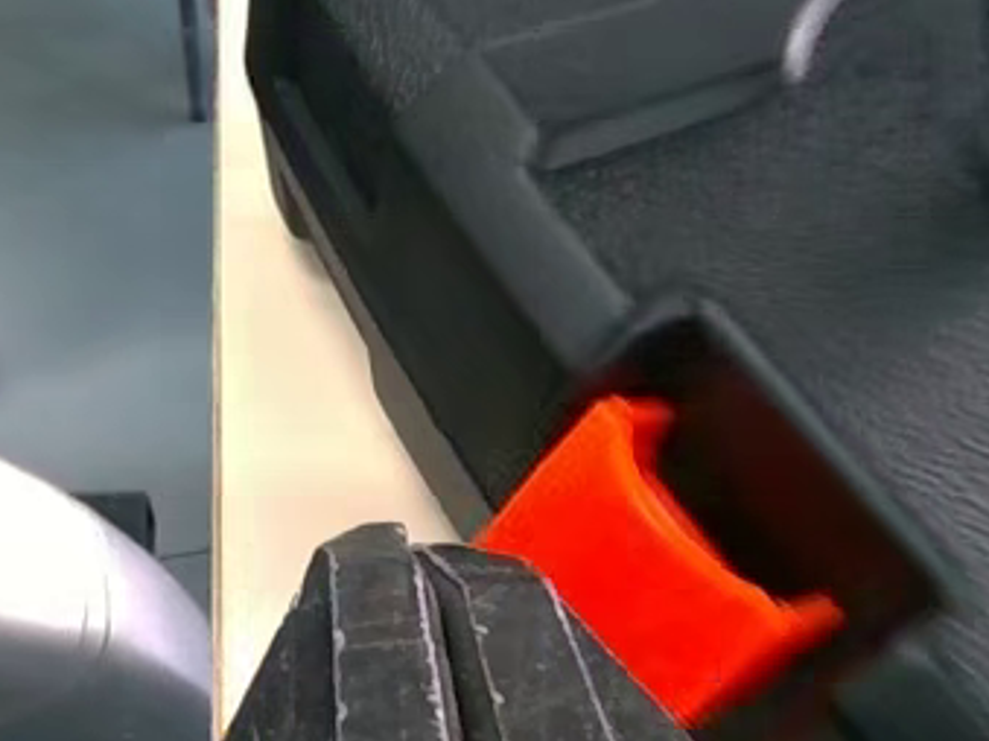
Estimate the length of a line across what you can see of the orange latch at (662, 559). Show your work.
True size ≈ 3.1 cm
Edge pixels: (548, 454), (780, 667)
Size in pixels = √((780 - 548)² + (667 - 454)²) = 315 px
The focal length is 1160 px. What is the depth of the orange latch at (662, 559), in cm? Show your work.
Distance = focal length × true size / size in pixels = 1160 × 3.1 / 315 = 11.4 cm
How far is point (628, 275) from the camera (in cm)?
12.0
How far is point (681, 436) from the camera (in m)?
0.120
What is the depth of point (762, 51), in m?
0.133
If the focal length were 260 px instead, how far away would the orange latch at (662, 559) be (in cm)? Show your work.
Distance = focal length × true size / size in pixels = 260 × 3.1 / 315 = 2.6 cm
